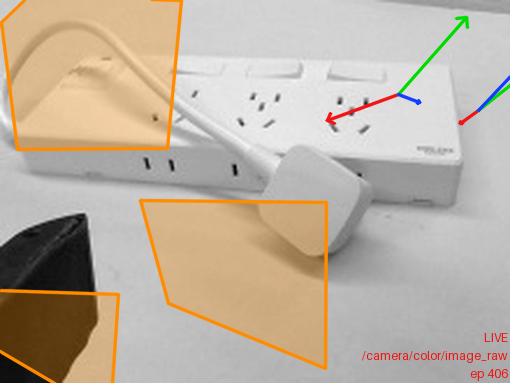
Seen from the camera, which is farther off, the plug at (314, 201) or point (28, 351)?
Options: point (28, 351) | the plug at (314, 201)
the plug at (314, 201)
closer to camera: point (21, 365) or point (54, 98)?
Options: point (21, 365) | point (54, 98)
point (21, 365)
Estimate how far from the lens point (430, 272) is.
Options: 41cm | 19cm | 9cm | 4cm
19cm
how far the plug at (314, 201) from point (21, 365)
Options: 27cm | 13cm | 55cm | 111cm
13cm
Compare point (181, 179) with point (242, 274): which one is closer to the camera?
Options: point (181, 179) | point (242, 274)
point (242, 274)
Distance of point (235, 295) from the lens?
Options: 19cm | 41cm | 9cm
19cm
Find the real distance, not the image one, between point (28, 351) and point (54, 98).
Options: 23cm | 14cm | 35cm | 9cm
23cm
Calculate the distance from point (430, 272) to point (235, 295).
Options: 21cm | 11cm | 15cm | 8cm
8cm
